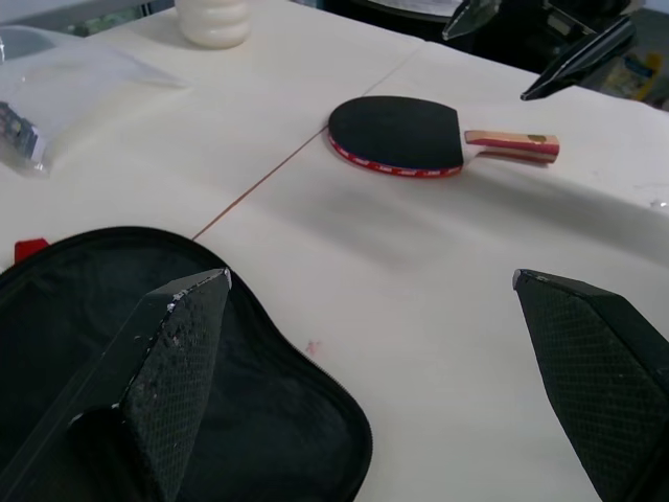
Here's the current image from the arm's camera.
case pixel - (266, 418)
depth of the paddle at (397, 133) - 437 millimetres
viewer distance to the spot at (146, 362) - 61 millimetres
